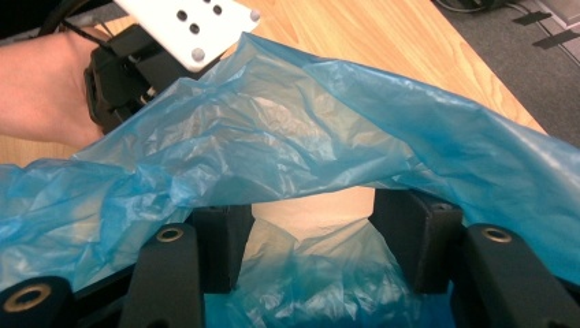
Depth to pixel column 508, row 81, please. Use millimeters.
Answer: 1156 mm
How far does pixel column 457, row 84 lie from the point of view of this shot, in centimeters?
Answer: 35.0 cm
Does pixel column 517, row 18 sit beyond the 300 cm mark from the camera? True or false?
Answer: false
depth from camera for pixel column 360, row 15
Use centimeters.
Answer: 38.7 cm
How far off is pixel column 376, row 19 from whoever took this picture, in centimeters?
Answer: 38.5 cm
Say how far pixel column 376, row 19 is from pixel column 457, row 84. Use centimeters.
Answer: 13.1 cm
